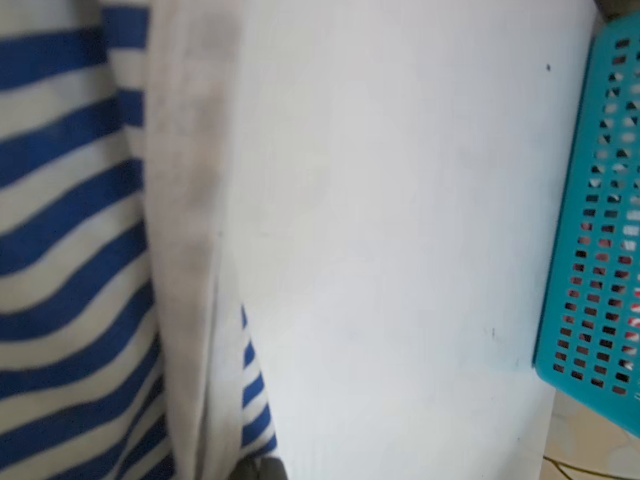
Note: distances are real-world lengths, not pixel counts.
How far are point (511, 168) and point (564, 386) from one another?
221 mm

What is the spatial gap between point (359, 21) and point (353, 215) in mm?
50

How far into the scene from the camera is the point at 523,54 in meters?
0.22

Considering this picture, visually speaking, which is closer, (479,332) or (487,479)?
(479,332)

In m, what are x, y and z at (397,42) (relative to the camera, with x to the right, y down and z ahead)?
(0.023, -0.057, 0.126)

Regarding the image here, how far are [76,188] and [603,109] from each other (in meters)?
0.39

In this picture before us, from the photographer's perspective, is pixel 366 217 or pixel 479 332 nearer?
pixel 366 217

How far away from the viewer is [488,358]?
0.861 ft

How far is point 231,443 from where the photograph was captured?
78 millimetres

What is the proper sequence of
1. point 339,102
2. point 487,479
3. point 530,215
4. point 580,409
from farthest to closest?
point 580,409
point 487,479
point 530,215
point 339,102

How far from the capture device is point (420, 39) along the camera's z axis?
0.14m

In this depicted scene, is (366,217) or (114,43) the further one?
(366,217)

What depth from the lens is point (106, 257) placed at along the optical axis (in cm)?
5.7

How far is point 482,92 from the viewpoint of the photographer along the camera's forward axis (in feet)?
0.61

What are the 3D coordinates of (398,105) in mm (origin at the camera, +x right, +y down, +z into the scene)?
(24, -41, 132)

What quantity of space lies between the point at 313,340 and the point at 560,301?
12.50 inches

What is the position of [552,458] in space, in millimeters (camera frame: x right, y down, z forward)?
(346, 313, 606)

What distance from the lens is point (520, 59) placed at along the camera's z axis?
218mm

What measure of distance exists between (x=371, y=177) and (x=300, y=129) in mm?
36

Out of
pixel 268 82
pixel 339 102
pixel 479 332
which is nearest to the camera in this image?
pixel 268 82

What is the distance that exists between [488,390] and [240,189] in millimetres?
259

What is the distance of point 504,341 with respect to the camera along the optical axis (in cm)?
28.7

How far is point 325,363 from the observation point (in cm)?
11.8
